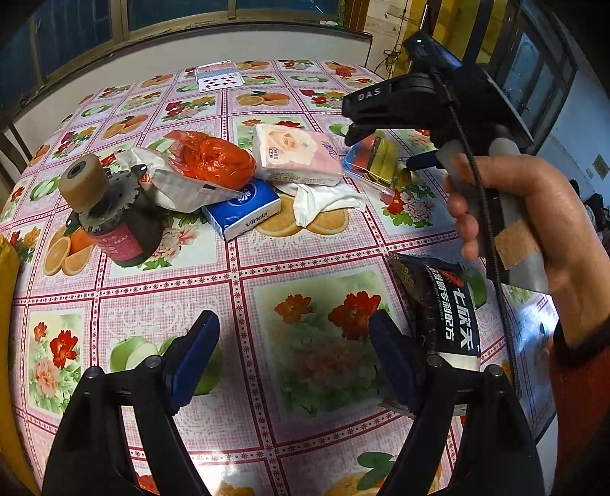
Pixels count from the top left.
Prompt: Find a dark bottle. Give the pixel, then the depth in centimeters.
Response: column 114, row 217, 12 cm

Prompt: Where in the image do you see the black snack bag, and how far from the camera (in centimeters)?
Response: column 438, row 301, 12 cm

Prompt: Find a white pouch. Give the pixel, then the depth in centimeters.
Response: column 171, row 179, 12 cm

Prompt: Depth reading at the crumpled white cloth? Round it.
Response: 20 cm

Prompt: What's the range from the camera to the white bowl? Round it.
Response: not visible

